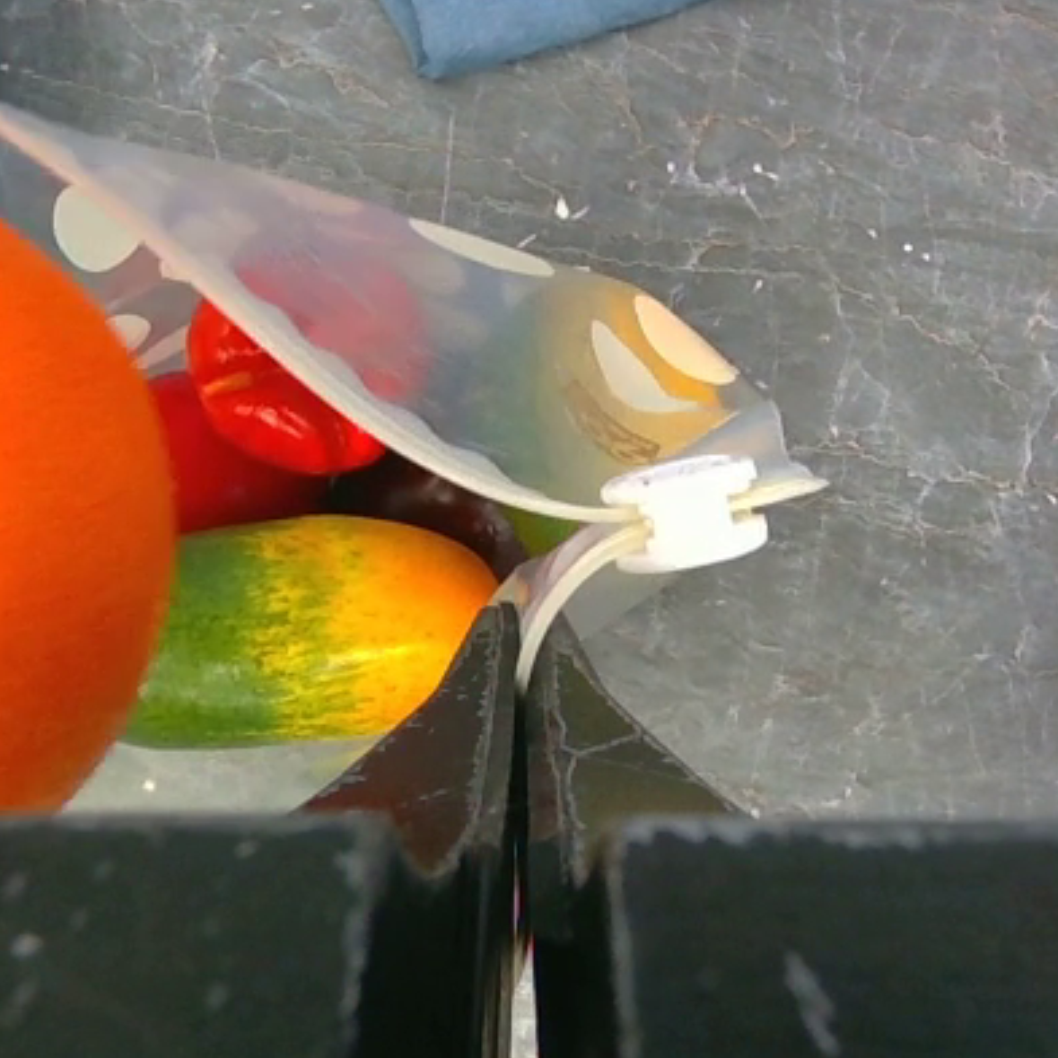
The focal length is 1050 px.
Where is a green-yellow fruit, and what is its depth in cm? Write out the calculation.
Pixel: (308, 628)
Edges: (310, 518), (310, 738)
Size in the image = 738 - 518 = 220 px
True size ~ 5.4 cm
Depth = focal length * true size / size in the image = 1050 * 5.4 / 220 = 25.8 cm
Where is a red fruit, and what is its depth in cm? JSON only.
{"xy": [270, 405], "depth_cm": 26.8}
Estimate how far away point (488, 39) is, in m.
0.36
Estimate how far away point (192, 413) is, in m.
0.28
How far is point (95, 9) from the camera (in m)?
0.39
